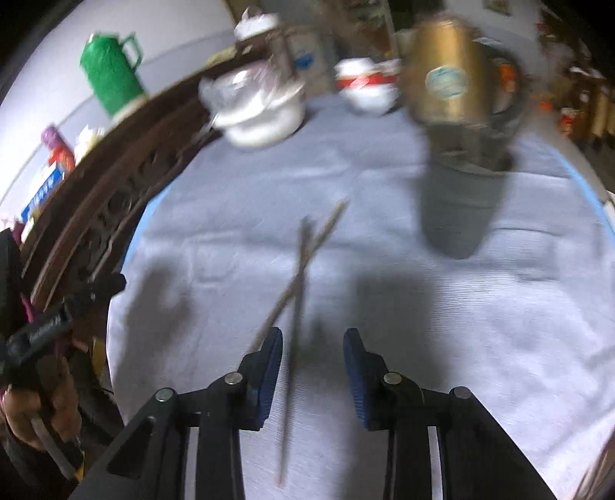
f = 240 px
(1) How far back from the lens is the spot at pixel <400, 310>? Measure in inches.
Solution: 7.0 inches
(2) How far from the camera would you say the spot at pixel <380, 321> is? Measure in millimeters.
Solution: 179 millimeters
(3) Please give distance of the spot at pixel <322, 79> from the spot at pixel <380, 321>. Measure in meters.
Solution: 2.460 meters
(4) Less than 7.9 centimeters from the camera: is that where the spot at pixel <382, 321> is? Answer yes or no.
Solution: no
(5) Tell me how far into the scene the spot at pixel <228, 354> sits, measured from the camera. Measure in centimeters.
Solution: 19.7 centimeters
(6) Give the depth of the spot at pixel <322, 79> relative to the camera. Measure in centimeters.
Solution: 173.7 centimeters
